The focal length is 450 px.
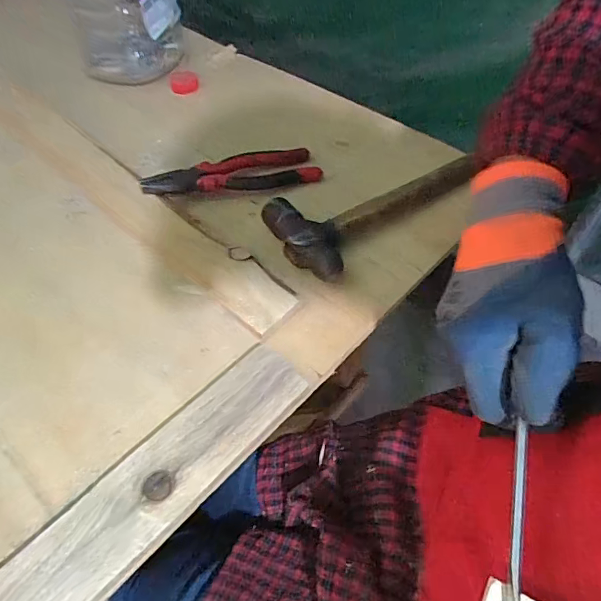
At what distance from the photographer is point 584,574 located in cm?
21.8

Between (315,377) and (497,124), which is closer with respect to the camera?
(497,124)

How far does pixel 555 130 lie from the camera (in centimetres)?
25.8

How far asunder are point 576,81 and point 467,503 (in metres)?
0.287

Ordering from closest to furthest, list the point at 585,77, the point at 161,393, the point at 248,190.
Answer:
1. the point at 585,77
2. the point at 161,393
3. the point at 248,190

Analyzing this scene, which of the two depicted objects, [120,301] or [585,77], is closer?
[585,77]

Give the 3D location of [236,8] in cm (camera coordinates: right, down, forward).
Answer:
(-14.6, -66.5, 102.3)

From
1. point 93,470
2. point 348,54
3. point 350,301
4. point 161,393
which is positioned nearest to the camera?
point 93,470

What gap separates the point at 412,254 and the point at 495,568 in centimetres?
27.0

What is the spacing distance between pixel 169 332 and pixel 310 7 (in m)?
0.775

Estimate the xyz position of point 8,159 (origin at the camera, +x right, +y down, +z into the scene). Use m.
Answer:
(-0.346, -0.167, 0.533)

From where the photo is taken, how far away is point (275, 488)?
1.577 feet

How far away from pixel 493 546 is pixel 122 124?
0.584m

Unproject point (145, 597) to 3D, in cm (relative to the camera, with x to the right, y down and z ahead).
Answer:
(-15.2, 29.2, 44.0)

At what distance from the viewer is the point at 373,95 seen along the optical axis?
3.146 ft

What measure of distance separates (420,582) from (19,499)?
0.302 meters

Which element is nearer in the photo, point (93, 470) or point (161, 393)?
point (93, 470)

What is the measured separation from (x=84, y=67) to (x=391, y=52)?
514mm

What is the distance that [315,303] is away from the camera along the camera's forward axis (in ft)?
1.315

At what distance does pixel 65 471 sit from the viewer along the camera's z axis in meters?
0.325

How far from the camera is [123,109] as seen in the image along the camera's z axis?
586 millimetres

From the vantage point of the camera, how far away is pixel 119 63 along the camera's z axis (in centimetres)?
61.0

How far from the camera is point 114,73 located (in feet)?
2.027
